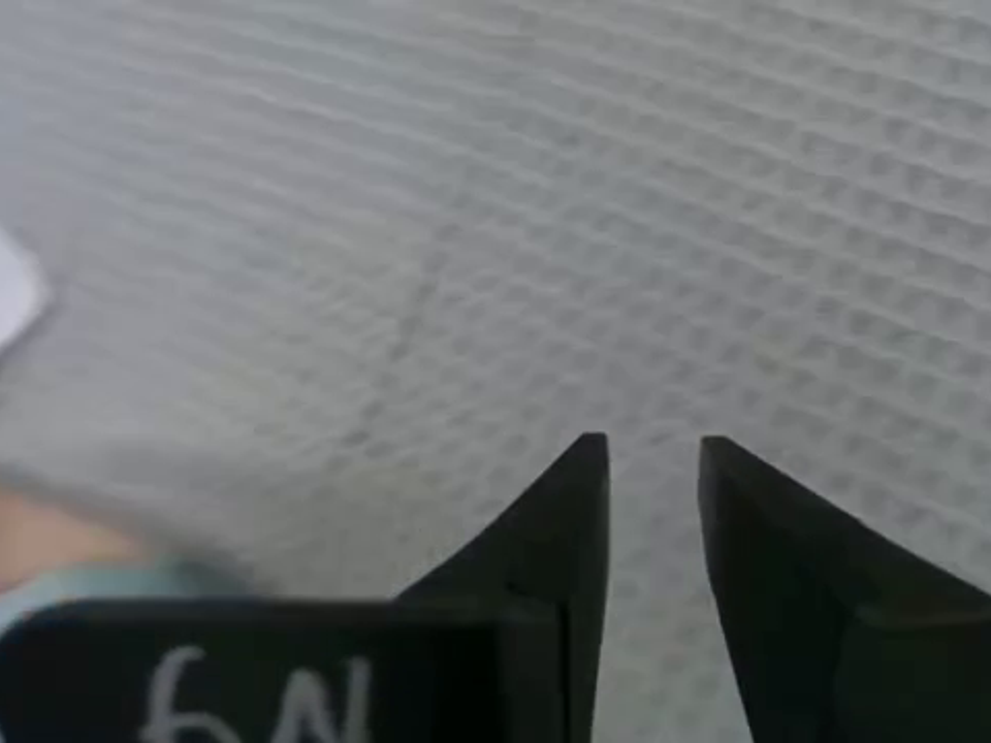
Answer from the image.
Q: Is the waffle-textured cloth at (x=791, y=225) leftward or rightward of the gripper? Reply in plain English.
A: Right, that's it.
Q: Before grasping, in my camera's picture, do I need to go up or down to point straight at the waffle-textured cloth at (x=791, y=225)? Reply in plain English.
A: Move up in the image.
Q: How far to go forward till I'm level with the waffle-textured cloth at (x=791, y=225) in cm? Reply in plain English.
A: 3.1 centimeters in the pointing direction.
